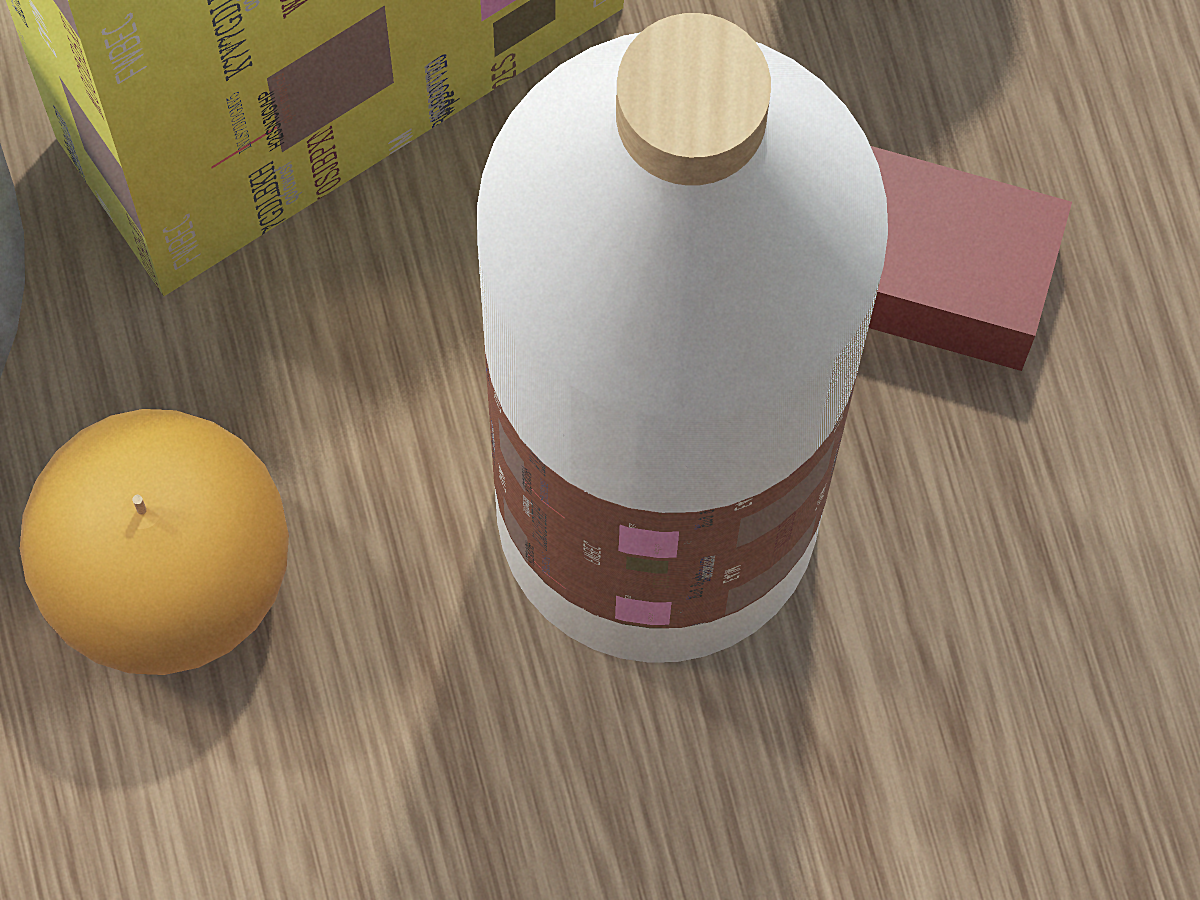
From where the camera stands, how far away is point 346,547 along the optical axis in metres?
1.03

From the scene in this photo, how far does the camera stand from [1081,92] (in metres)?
1.07

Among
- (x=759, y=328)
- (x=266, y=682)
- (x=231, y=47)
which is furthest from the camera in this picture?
(x=266, y=682)

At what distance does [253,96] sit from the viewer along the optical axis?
3.173ft

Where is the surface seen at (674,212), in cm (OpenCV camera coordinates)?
(1.5, -4.7, 76.2)

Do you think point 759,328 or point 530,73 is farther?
point 530,73

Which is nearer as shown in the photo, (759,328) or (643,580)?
(759,328)

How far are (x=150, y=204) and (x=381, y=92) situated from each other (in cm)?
7.3

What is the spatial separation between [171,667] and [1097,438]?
0.26 meters

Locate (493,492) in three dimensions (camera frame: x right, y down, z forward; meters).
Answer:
(-0.029, 0.012, 1.039)

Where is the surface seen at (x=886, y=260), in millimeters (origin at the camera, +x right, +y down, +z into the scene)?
(77, -51, 1025)

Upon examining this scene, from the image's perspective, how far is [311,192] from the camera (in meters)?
1.05

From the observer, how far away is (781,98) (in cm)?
78.1

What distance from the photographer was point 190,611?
974 millimetres

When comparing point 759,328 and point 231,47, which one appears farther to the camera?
point 231,47

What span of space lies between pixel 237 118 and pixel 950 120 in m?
0.21

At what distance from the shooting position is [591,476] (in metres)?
0.86

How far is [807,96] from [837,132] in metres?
0.01

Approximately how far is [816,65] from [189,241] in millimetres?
185

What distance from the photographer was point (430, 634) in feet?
3.37

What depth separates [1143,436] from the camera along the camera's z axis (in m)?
1.04

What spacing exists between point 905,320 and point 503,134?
0.25 meters

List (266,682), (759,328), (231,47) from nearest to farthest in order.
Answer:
(759,328), (231,47), (266,682)
